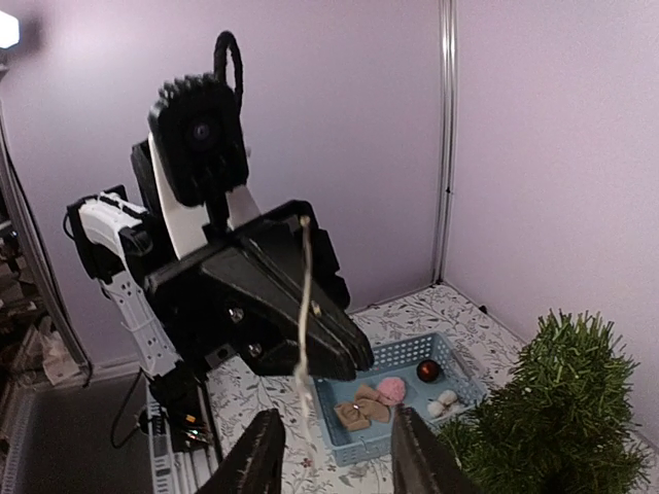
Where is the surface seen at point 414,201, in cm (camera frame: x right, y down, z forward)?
(22.4, -11.9, 92.4)

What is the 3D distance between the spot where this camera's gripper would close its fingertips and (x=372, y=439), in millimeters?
464

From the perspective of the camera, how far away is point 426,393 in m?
0.645

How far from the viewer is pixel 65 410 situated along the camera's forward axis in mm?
583

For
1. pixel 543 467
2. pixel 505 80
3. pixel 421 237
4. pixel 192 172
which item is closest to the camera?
pixel 192 172

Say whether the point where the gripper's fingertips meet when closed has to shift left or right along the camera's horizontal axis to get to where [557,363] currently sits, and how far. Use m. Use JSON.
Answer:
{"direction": "right", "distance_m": 0.168}

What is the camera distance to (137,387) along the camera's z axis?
670 mm

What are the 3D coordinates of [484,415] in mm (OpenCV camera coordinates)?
(141, 156, 276)

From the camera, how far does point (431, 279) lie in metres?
1.062

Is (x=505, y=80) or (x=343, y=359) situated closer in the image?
(x=343, y=359)

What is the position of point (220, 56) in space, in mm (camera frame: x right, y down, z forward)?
(-61, -104, 168)

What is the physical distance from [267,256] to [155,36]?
62.0 centimetres

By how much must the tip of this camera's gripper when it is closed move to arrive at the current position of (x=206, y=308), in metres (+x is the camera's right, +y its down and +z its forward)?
(-0.062, -0.022, 0.067)

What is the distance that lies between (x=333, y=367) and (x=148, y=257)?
207 millimetres

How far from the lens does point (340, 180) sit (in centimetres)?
80.9

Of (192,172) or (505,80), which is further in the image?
(505,80)

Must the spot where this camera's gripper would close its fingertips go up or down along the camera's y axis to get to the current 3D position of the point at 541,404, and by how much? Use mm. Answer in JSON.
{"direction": "down", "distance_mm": 65}

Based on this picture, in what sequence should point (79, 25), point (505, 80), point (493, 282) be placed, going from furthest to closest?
point (493, 282) > point (505, 80) > point (79, 25)

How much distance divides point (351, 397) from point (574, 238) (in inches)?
21.86

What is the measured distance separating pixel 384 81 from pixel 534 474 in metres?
0.785

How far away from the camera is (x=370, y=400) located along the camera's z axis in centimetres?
60.6

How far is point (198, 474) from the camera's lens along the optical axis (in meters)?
0.059

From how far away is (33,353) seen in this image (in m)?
0.723

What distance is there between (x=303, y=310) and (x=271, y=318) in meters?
0.014

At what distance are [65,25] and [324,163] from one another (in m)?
0.632

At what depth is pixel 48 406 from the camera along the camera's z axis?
1.914 ft
